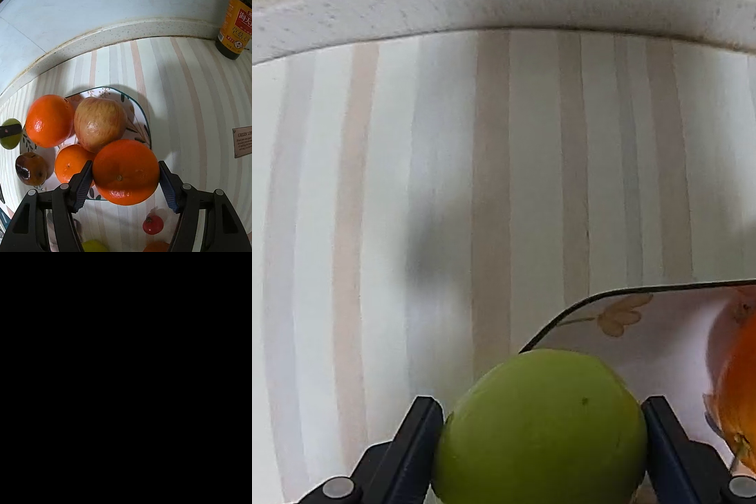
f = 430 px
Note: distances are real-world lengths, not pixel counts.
the spot at (350,52) distance from the spot at (507,160): 104 millimetres
the spot at (256,13) farther than the green apple at (540,457) by: 70 millimetres
the spot at (641,42) depth: 188 millimetres
camera depth of the spot at (646,11): 172 millimetres
viewer distance to the spot at (350,52): 192 millimetres
